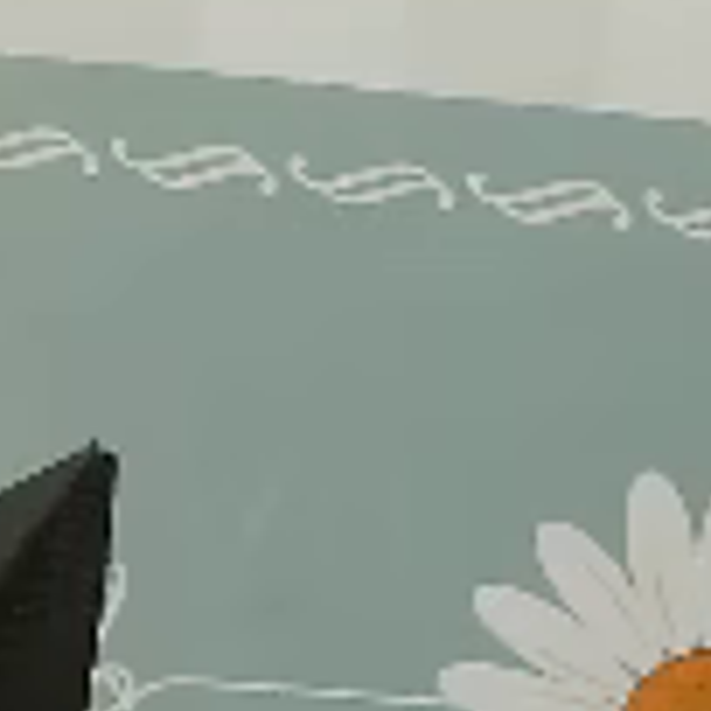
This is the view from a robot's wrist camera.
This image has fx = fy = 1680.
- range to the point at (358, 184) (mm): 324
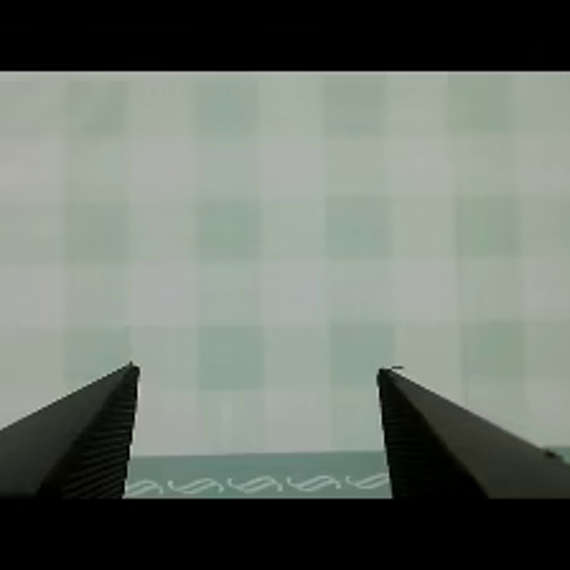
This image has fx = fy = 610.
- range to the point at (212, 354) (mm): 359
